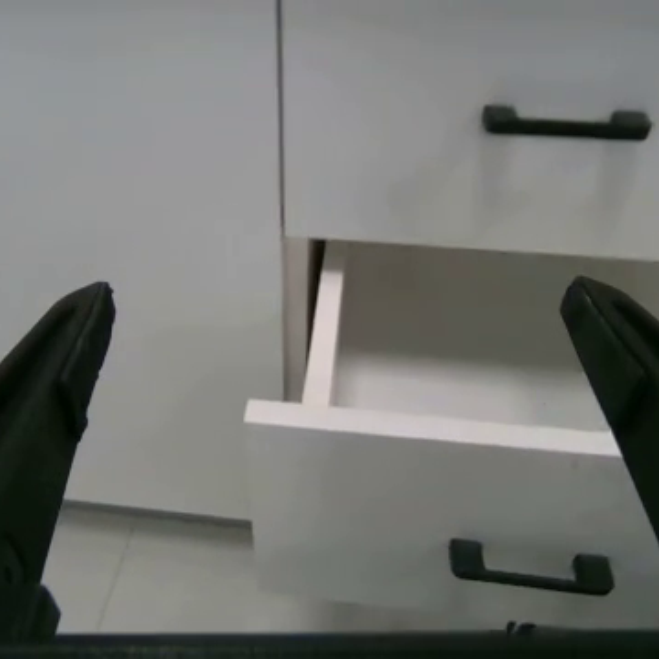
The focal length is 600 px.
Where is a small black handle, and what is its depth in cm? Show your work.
Location: (628, 125)
Endpoints: (482, 119), (650, 126)
Size in pixels = sqrt((650 - 482)**2 + (126 - 119)**2) = 168 px
Physical size ~ 10.1 cm
Depth = focal length * physical size / size in pixels = 600 * 10.1 / 168 = 36.1 cm
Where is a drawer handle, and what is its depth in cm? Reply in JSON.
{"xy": [592, 583], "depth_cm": 38.2}
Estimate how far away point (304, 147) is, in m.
0.412
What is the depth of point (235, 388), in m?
0.576
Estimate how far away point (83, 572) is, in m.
0.788
